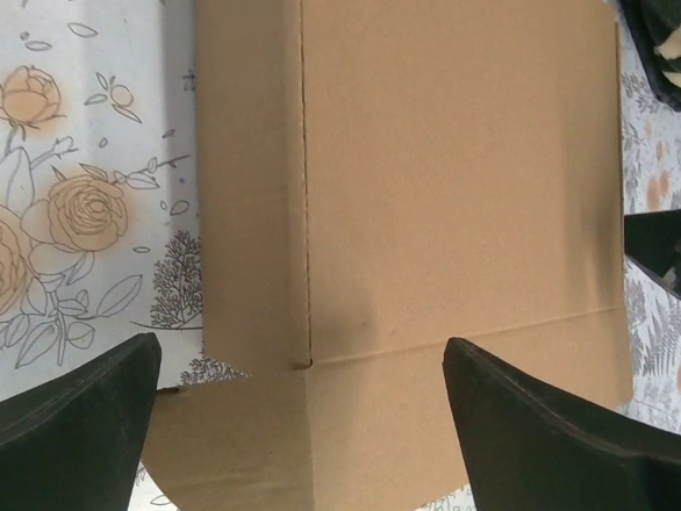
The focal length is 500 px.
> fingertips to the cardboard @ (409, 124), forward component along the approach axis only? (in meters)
0.079 m
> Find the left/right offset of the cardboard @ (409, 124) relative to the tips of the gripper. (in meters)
0.037 m to the right
